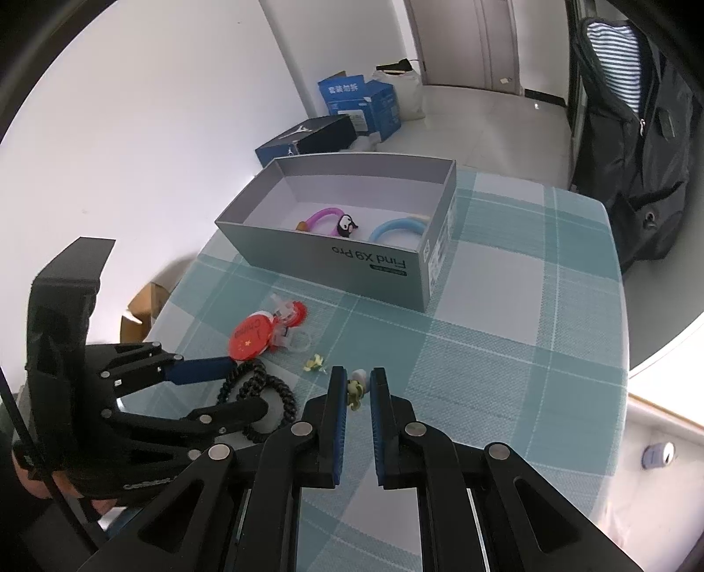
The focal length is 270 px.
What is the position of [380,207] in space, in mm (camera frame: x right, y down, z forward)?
(20, -91, 243)

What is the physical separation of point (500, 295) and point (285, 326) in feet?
0.51

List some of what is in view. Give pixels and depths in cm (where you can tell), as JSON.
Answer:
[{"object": "dark shoebox", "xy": [308, 136], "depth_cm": 82.9}, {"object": "small yellow-green flower charm", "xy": [356, 389], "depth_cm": 11.1}, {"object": "cloth", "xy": [484, 352], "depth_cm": 15.8}, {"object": "table", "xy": [506, 343], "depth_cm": 15.6}, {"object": "black bag", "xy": [634, 145]}, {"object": "blue ring", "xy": [398, 224]}]

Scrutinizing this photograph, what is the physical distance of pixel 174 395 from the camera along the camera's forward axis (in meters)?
0.20

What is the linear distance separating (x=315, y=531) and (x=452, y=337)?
0.15 meters

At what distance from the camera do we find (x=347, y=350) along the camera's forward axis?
18.5 centimetres

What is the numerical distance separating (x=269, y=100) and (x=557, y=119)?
170.4 centimetres

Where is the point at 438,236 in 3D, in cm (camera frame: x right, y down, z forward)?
(4.9, -4.3, 16.1)

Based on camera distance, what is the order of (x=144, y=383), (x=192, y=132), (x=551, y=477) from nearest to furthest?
(x=551, y=477), (x=144, y=383), (x=192, y=132)

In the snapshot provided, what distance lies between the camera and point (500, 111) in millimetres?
1215

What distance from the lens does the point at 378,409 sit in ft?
0.29

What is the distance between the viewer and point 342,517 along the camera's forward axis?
12.6 centimetres

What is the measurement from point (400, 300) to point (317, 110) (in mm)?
1375

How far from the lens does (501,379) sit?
5.73 inches

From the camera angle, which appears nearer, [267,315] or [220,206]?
[267,315]

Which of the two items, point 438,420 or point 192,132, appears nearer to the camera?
point 438,420

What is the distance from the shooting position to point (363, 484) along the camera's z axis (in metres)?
0.14

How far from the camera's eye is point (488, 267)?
0.617 feet
